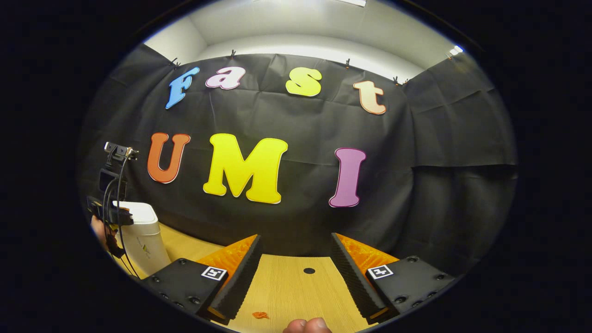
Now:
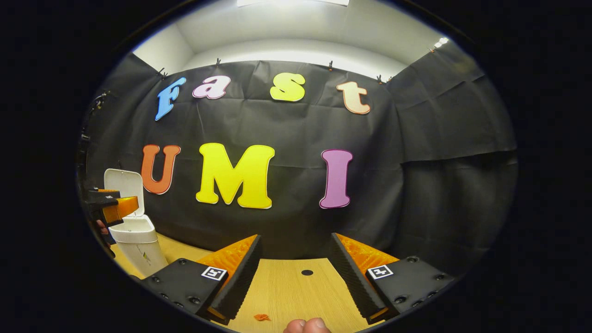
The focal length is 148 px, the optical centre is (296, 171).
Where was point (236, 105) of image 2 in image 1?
[250, 97]
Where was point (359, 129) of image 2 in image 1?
[373, 129]
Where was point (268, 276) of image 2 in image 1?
[270, 273]
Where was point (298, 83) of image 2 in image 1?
[314, 78]
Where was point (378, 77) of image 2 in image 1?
[395, 79]
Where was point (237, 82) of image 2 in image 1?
[252, 73]
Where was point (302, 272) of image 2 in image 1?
[304, 270]
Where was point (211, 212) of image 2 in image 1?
[217, 204]
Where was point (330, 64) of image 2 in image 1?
[347, 62]
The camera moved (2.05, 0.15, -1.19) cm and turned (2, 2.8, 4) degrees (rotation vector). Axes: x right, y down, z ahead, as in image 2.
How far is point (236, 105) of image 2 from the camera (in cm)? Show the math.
In image 1: (250, 97)
Lens distortion: too large to triangulate
Depth ~ 65.7 cm
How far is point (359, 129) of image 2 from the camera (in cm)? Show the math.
In image 1: (373, 129)
Lens distortion: too large to triangulate
Depth ~ 72.2 cm
